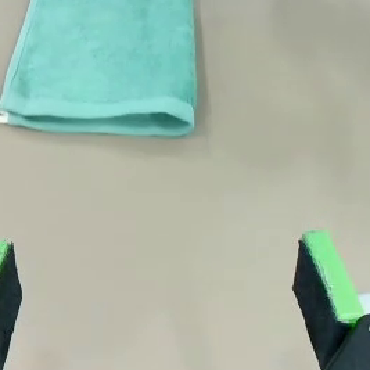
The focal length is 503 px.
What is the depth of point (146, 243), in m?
0.366
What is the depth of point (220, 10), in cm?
53.3
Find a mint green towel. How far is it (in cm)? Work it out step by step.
Pixel: (110, 20)
Opposite edges: (25, 16), (194, 21)
Size in pixels = sqrt((194 - 25)**2 + (21 - 16)**2) = 169 px
Real size ~ 17.4 cm
Distance from the camera = focal length * real size / size in pixels = 503 * 17.4 / 169 = 51.8 cm
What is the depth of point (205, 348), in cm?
31.9
